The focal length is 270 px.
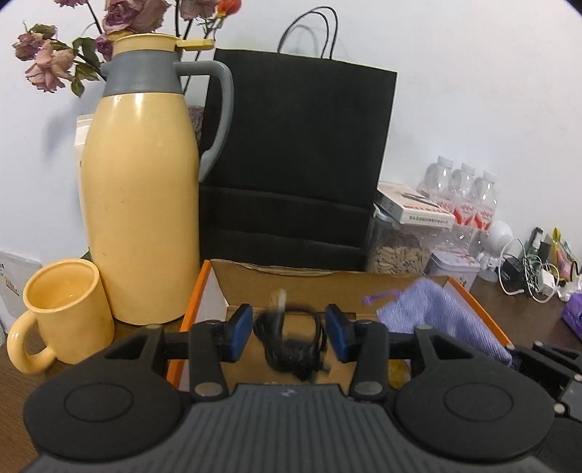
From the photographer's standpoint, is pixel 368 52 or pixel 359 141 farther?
pixel 368 52

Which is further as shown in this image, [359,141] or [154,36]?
[359,141]

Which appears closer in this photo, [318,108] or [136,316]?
[136,316]

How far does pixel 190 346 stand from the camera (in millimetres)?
84

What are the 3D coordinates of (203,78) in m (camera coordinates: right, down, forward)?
(-0.144, -0.279, 0.382)

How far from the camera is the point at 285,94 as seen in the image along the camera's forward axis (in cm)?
32.3

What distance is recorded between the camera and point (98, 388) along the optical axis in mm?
50

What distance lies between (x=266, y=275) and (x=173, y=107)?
20.9 centimetres

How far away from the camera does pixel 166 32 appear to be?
0.33m

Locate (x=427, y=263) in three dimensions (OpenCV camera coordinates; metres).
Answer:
(0.249, 0.038, 0.444)

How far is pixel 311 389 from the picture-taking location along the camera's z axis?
0.06m

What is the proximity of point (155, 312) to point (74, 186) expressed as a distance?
1.434 feet

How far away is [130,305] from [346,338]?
25.3 cm

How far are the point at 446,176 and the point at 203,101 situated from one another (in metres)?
0.46

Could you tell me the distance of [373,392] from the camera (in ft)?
0.20

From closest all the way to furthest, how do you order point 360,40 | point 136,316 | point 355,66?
point 136,316 < point 355,66 < point 360,40

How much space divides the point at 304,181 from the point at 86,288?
0.31 m

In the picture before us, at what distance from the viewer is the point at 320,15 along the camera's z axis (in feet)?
1.13

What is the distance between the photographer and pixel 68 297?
0.769 ft

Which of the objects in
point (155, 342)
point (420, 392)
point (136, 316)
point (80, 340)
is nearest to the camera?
point (420, 392)

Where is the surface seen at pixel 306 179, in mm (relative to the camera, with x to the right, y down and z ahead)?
(24, -87, 368)

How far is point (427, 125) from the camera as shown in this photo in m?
0.43
